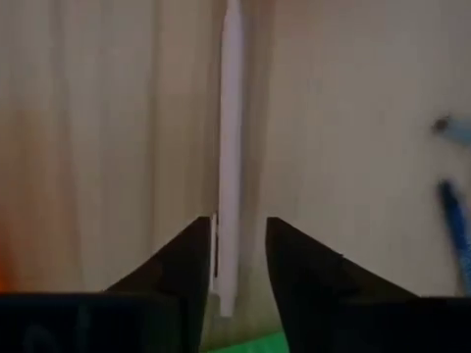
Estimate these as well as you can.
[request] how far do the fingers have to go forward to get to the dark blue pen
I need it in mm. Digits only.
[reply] 44
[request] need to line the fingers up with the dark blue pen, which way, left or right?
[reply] right
